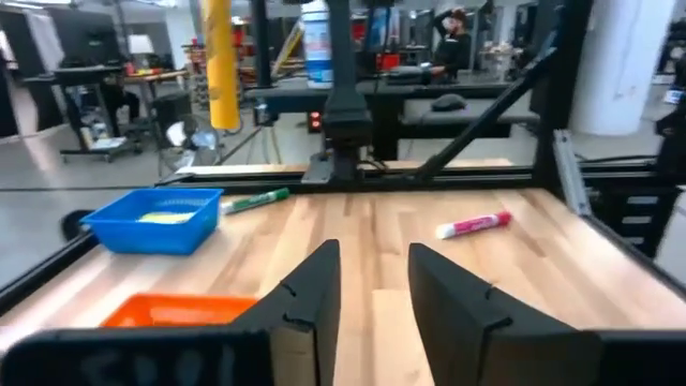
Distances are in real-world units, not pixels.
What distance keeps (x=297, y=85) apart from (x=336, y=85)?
0.424 m

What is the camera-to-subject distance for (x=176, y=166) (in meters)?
3.012

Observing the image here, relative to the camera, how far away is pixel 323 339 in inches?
2.90

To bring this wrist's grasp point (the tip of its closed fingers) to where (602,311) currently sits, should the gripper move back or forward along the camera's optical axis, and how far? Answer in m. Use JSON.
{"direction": "forward", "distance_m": 0.231}

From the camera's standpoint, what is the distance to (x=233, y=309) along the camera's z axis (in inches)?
11.61

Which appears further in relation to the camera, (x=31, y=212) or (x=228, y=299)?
(x=31, y=212)

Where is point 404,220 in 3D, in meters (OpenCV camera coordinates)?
(0.090, 0.037, 0.535)

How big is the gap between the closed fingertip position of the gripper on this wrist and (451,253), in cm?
36.3

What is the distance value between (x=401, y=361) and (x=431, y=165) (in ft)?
1.322

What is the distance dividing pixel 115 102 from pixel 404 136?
3.869 metres

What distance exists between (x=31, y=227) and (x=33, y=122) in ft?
8.171

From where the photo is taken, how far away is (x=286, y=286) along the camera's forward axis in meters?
0.073

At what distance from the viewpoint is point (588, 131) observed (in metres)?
3.388

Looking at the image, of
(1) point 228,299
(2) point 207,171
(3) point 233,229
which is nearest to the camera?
(1) point 228,299

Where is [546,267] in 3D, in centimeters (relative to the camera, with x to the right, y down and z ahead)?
(23.9, 8.5, 41.1)

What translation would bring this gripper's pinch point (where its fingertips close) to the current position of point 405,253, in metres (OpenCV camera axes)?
(0.068, 0.056, 0.344)

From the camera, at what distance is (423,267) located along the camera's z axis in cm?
8.8

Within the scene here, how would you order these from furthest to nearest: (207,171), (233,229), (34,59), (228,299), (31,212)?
(34,59)
(31,212)
(207,171)
(233,229)
(228,299)

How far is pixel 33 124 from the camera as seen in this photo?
397.2 centimetres

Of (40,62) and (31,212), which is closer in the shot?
(31,212)

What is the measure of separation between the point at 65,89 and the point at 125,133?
638 millimetres

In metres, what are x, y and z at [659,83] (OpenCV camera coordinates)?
(3.788, -1.366, 4.150)

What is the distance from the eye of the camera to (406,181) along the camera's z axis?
0.634m

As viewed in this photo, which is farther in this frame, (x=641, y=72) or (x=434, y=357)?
(x=641, y=72)

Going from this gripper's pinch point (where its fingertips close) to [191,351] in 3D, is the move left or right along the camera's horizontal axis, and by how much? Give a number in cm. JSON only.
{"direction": "left", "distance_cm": 2.6}

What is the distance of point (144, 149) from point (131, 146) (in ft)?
0.596

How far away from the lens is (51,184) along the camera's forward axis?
301.8 centimetres
